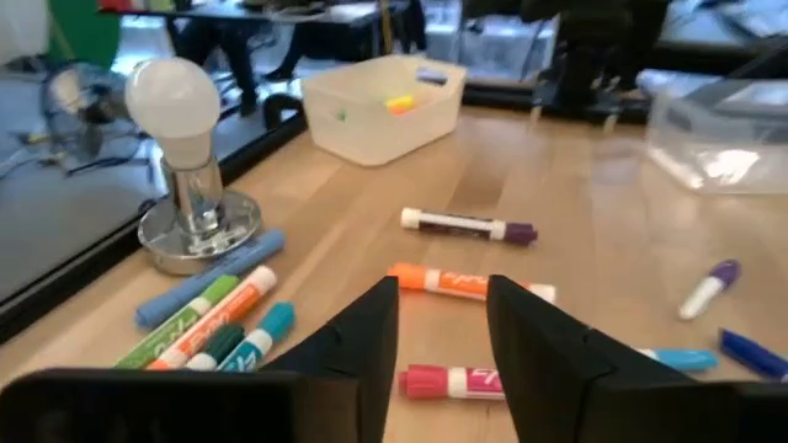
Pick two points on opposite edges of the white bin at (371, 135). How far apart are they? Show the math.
True size ≈ 20.4 cm
Edges: (311, 129), (462, 90)
Size in pixels = sqrt((462 - 311)^2 + (129 - 90)^2) = 156 px
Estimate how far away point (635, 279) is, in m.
0.317
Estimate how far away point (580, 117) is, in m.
0.592
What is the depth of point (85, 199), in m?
1.996
